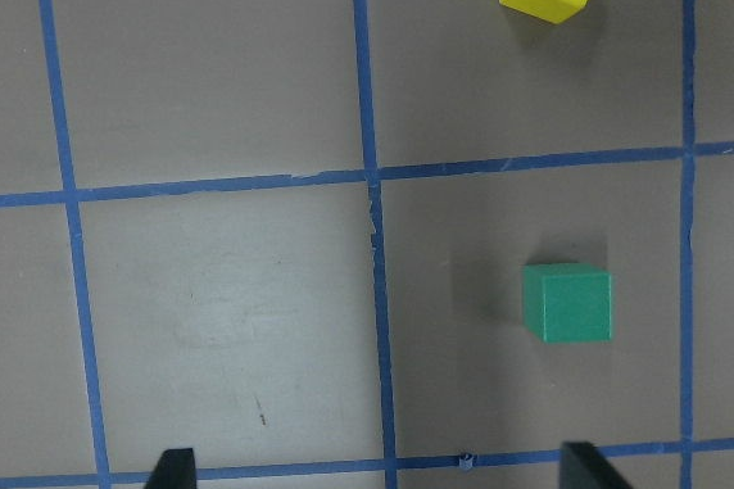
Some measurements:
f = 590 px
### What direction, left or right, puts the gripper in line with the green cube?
right

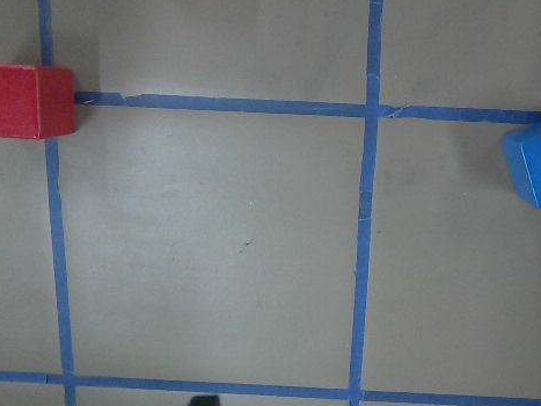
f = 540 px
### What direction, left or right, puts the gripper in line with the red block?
left

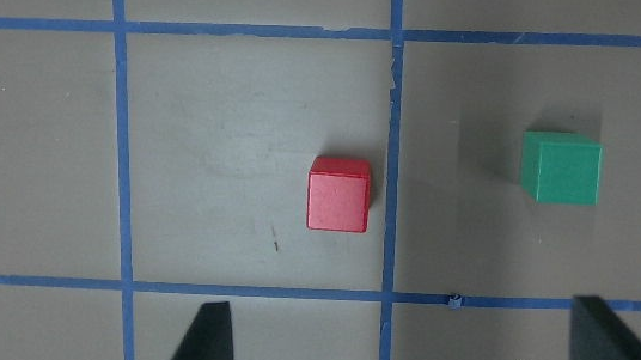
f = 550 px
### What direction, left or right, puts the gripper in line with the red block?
left

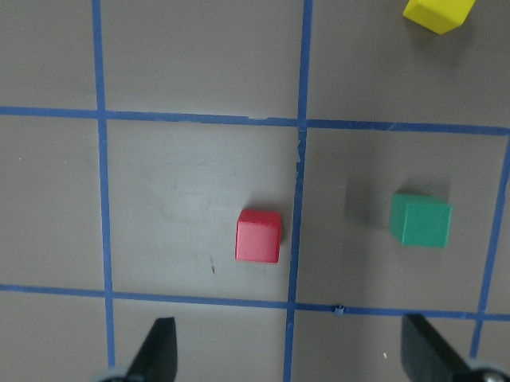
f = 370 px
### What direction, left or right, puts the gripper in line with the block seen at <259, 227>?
left

